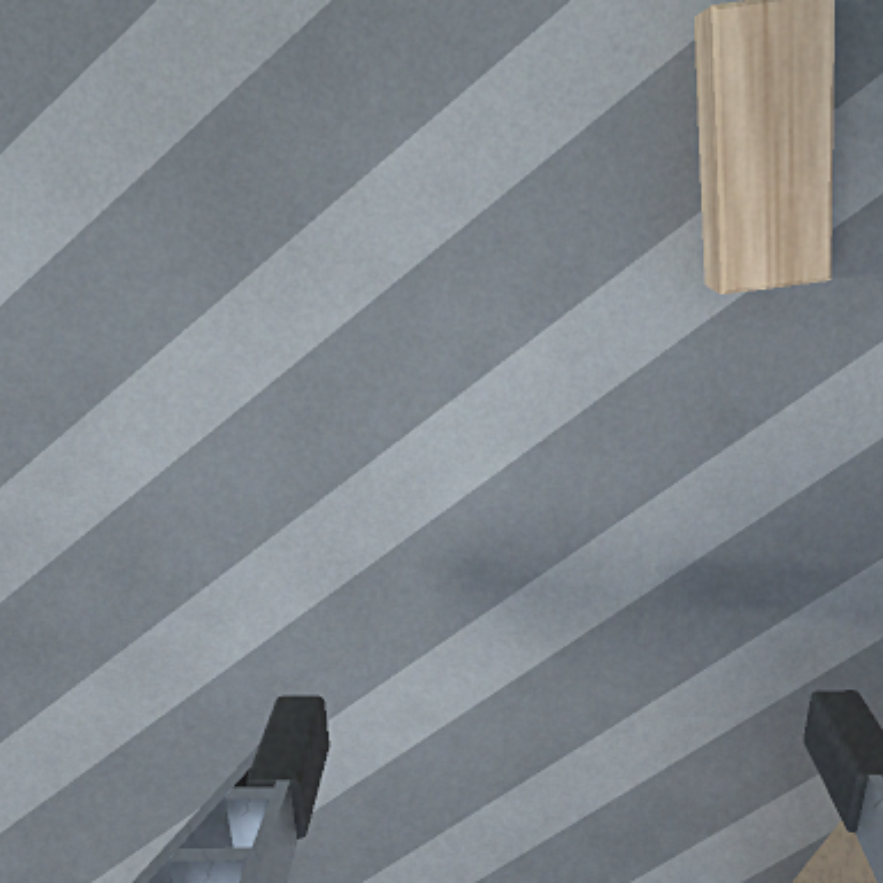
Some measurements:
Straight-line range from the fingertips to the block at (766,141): 92mm.
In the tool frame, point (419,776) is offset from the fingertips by 27mm left, 52mm down and 41mm forward.
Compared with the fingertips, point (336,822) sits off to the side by 46mm left.
